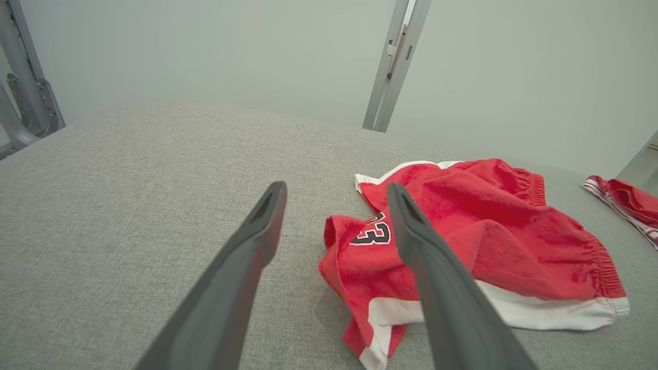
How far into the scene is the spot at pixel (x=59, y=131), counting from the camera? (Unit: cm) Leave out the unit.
31.6
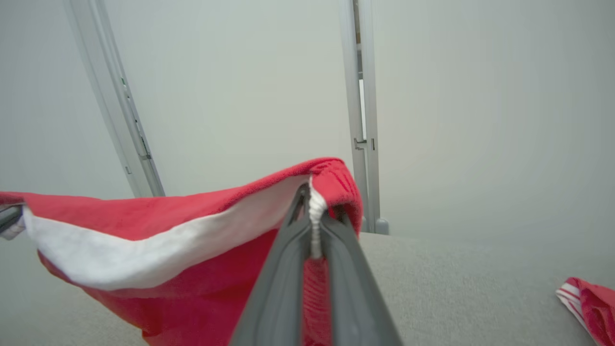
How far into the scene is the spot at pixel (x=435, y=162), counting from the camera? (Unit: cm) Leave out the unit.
63.1
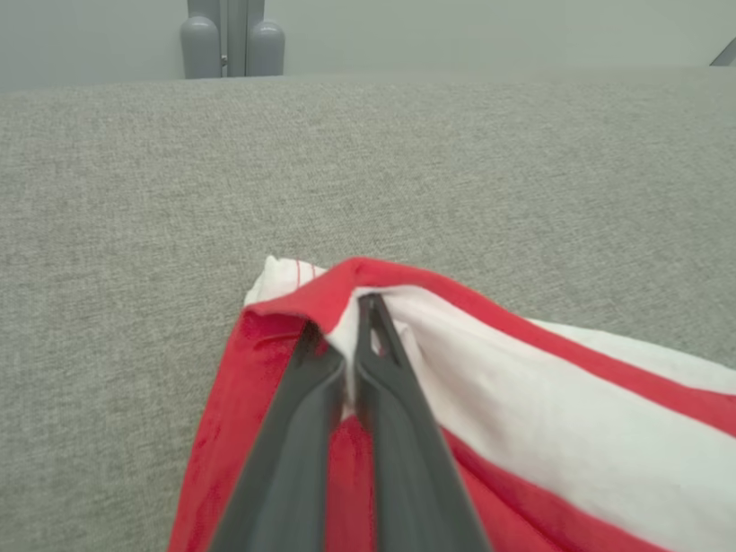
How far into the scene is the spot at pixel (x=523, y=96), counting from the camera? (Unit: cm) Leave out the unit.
25.4
